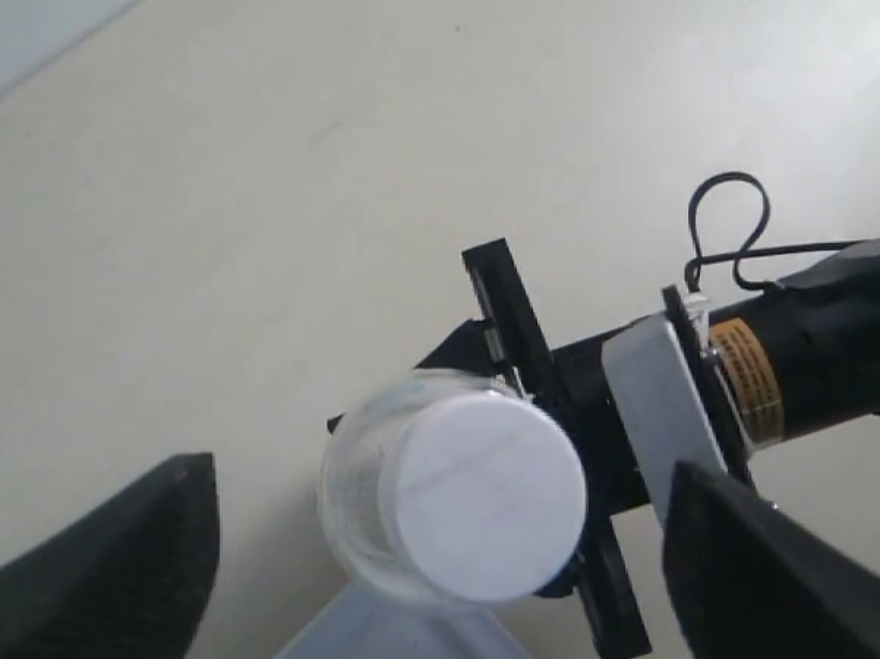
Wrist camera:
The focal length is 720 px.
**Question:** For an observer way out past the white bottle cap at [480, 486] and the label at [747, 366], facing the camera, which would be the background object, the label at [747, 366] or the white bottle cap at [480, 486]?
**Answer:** the white bottle cap

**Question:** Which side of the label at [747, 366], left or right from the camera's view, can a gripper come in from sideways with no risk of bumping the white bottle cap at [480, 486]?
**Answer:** right

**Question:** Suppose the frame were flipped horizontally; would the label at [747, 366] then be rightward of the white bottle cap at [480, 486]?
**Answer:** no

